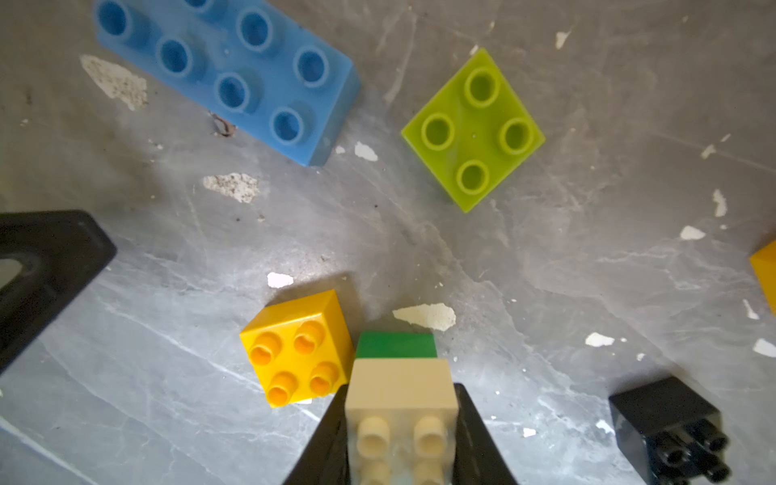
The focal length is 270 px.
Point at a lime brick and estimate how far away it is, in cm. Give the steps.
Location: (473, 133)
Opposite edges: (439, 92), (511, 171)
Size in pixels = √((511 - 439)² + (171 - 92)²) = 107 px
Physical size ≈ 3.1 cm
Distance from the camera = focal length · physical size / size in pixels = 270 · 3.1 / 107 = 7.8 cm
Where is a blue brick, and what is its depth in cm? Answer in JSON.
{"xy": [227, 51], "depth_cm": 7.6}
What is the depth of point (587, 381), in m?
0.129
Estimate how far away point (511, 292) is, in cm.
11.7
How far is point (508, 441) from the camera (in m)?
0.137
